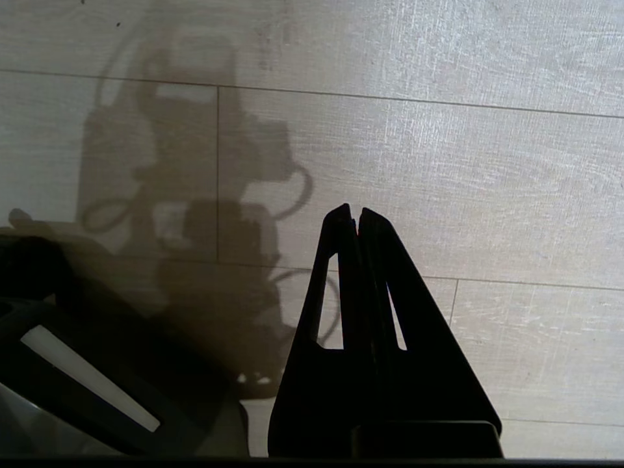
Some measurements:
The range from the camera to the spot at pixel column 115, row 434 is 28.1 cm.
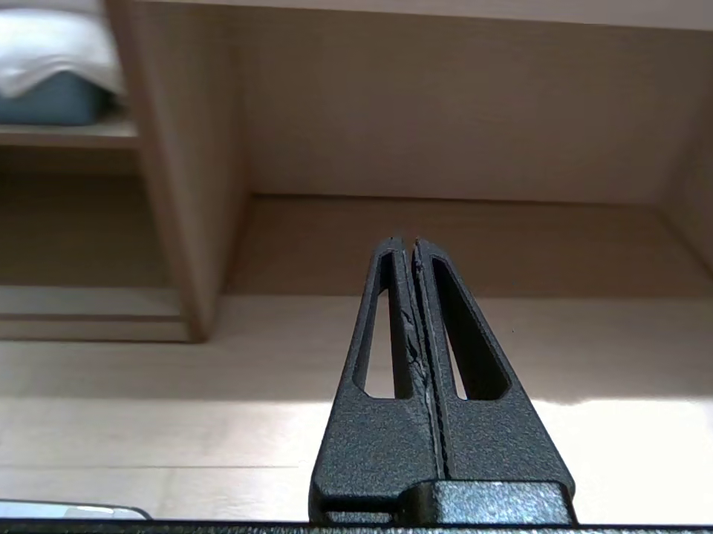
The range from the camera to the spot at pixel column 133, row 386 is 85.4 cm.
